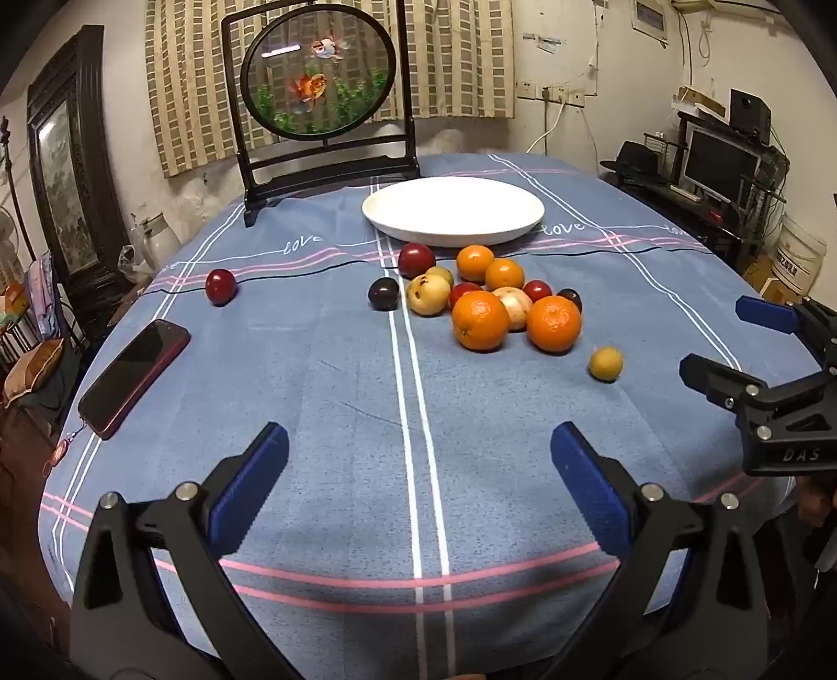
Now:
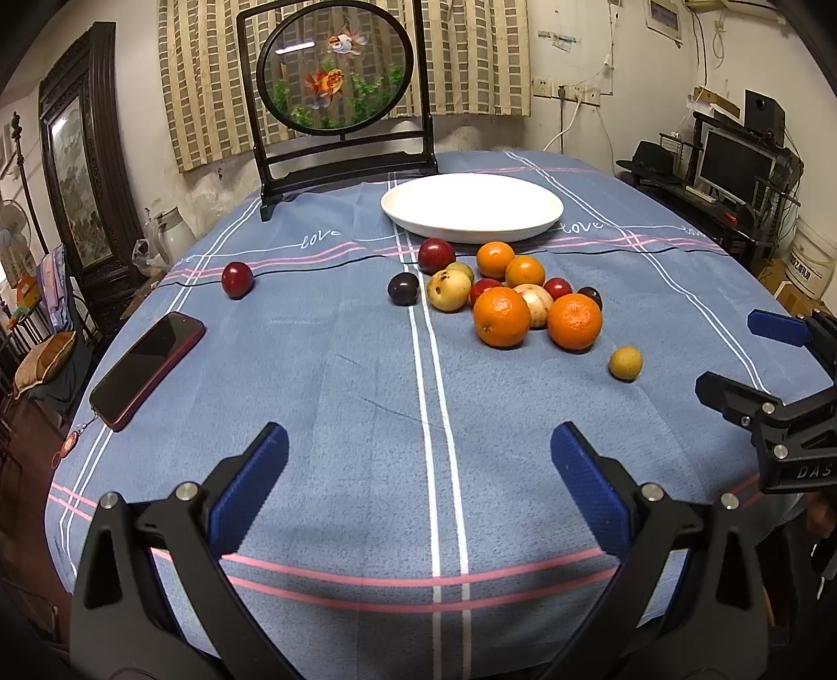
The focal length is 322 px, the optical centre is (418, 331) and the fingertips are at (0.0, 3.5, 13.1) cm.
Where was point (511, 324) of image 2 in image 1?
[489, 327]
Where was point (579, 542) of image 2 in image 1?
[560, 543]
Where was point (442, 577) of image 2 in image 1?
[423, 579]
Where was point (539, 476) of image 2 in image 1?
[518, 478]
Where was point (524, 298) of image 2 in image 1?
[503, 301]
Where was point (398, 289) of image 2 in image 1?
[379, 294]
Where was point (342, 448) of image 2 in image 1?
[324, 452]
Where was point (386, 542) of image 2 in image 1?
[368, 544]
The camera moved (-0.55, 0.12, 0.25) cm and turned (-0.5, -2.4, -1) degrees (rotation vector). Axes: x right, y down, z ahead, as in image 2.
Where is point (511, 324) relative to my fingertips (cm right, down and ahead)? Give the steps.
Match in image 1: (489, 327)
Lens distortion: small
With the camera's turn undone = (489, 327) rotated by (0.5, 2.4, 1) degrees = (503, 326)
Shift in x = 503 − 511 = -8 px, too small to triangulate
Depth by eye ≈ 22.3 cm
Right of the camera ≈ 6.6 cm
Down from the camera ≈ -0.5 cm
Offset = (right, down, depth) − fingertips = (6.6, -0.5, 22.3) − (0.0, 3.5, 13.1) = (6.6, -4.0, 9.2) cm
Between the fingers? no
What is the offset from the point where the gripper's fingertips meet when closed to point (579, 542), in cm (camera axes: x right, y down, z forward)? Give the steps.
Match in image 1: (560, 543)
Lens distortion: too large to triangulate
Depth by eye ≈ 12.1 cm
Right of the camera ≈ 8.1 cm
Down from the camera ≈ 10.6 cm
Offset = (right, down, depth) − fingertips = (8.1, 10.6, 12.1) − (0.0, 3.5, 13.1) = (8.1, 7.1, -1.0) cm
Between the fingers? no
